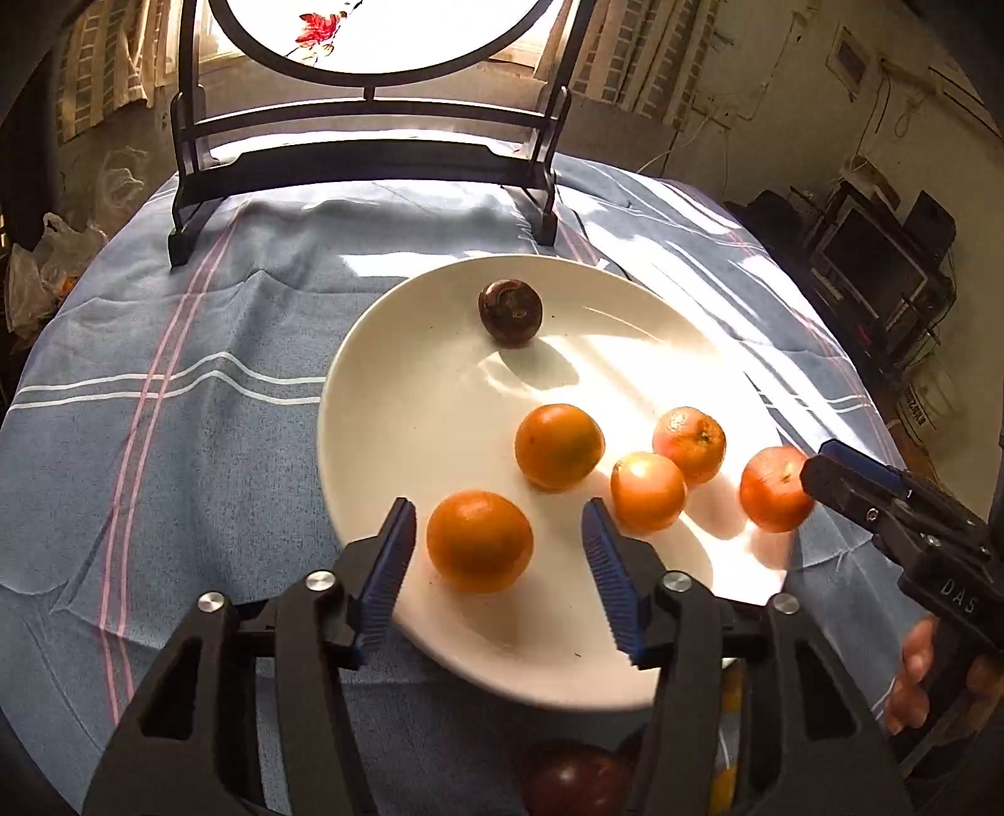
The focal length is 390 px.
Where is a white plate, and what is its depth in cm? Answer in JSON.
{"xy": [423, 403], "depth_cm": 18.8}
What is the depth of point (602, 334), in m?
0.248
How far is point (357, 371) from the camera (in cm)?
16.6
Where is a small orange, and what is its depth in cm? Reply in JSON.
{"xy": [479, 539], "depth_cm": 12.5}
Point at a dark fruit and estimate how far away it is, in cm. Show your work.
Position in the image: (510, 310)
Opposite edges: (488, 285), (533, 337)
Apparent span = sqrt((533 - 488)**2 + (337 - 285)**2) = 69 px
Actual span ~ 3.9 cm
Depth = focal length * actual span / apparent span = 390 * 3.9 / 69 = 22.0 cm
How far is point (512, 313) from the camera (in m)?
0.210
